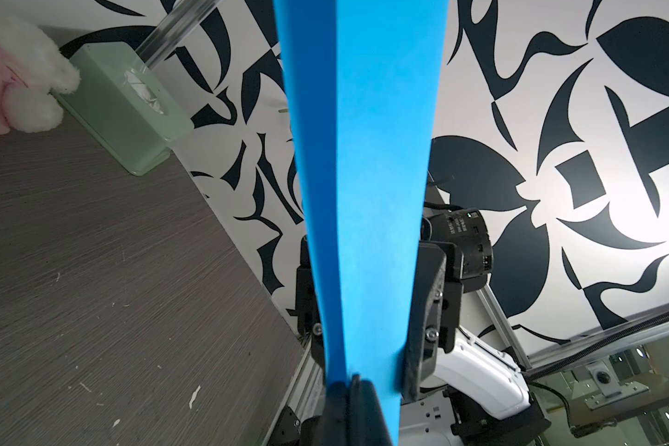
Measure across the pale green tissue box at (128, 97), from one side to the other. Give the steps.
Real span ≈ 15.4 cm
Edges: (92, 134), (152, 73)
Span in the image = sqrt((152 - 92)^2 + (134 - 73)^2) = 86 px
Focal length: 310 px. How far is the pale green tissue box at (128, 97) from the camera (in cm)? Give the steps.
Distance = focal length * real span / span in the image = 310 * 15.4 / 86 = 55.5 cm
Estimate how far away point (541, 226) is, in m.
0.657
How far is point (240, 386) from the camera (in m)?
0.578
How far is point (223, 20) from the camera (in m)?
0.670
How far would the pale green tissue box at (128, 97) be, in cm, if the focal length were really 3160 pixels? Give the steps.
Distance = focal length * real span / span in the image = 3160 * 15.4 / 86 = 565.9 cm
